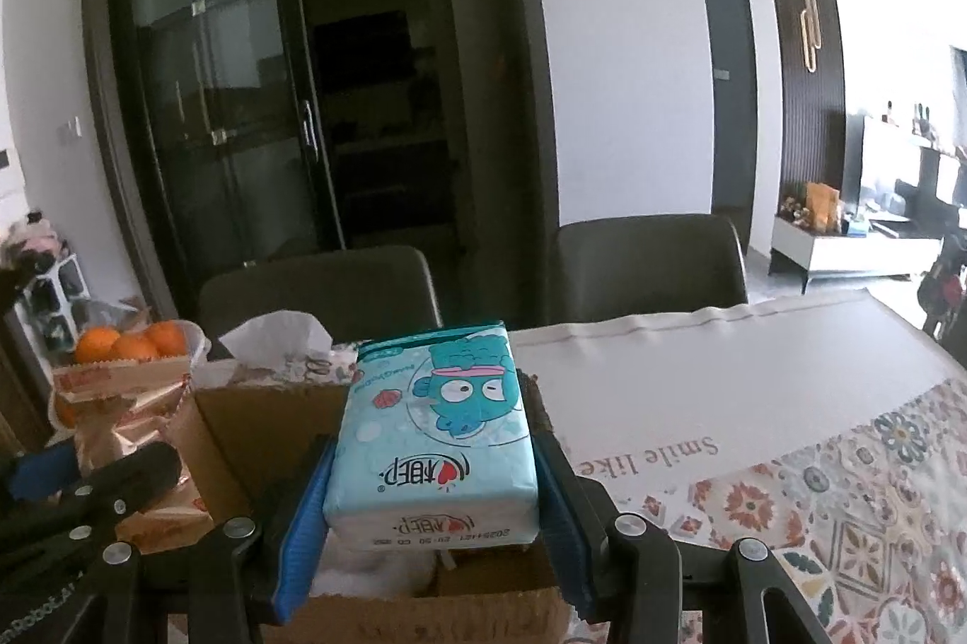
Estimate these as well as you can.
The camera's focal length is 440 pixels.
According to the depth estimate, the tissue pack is ten centimetres from the camera.
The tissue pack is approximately five centimetres in width.
